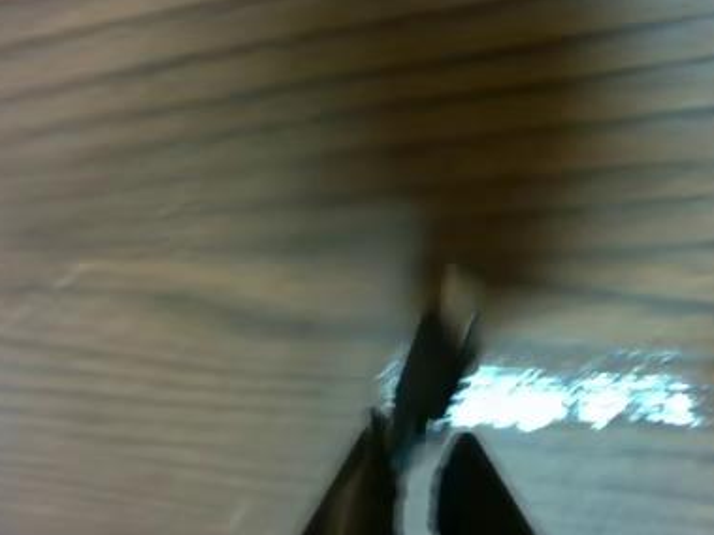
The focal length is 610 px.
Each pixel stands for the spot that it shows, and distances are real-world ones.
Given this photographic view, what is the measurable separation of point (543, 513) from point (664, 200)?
70mm

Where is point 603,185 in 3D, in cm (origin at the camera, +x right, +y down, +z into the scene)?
(4.2, -1.4, 9.8)

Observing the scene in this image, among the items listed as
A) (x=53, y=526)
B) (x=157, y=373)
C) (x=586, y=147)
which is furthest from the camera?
(x=53, y=526)

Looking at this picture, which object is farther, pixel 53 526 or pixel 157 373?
pixel 53 526

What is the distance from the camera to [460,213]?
4.20 inches

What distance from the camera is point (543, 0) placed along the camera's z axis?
3.57 inches

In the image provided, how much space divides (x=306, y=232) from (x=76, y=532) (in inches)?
4.11

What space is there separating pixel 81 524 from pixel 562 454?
0.389 ft

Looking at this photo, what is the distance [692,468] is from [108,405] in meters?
0.124

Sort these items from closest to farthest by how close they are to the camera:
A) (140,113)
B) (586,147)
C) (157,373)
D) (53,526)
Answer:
(586,147) → (140,113) → (157,373) → (53,526)

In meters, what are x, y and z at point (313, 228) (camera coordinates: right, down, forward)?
(-0.008, -0.007, 0.115)

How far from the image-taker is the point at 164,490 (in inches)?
5.92

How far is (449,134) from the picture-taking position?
0.102 metres

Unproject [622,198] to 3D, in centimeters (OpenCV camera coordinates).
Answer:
(4.5, -1.2, 9.8)

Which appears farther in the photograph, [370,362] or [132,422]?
[132,422]

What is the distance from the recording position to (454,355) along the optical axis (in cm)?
11.6

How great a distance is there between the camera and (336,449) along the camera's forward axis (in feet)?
0.436

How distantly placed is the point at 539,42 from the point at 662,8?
0.019 meters

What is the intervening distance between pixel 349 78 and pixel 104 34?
0.045 m

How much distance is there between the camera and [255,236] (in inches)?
4.70

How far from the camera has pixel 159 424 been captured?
14.3 centimetres

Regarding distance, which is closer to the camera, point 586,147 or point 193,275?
point 586,147

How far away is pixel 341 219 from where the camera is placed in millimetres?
113
